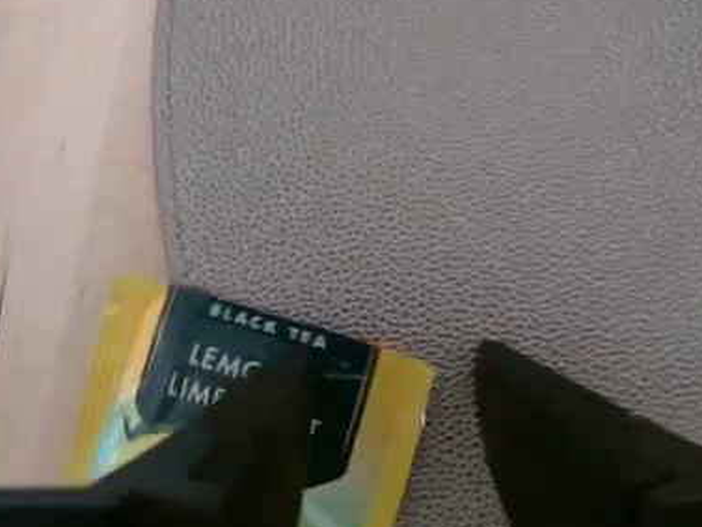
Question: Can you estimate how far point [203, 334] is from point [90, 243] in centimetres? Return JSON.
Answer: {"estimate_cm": 3.1}

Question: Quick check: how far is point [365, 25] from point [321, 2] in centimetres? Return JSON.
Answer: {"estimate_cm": 1.0}

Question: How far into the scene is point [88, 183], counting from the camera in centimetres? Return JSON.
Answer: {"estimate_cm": 11.9}

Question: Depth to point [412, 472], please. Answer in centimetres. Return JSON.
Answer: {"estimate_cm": 10.7}

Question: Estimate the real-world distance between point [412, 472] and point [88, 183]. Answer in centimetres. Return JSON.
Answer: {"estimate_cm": 8.3}

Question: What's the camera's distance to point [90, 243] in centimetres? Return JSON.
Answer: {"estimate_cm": 11.8}

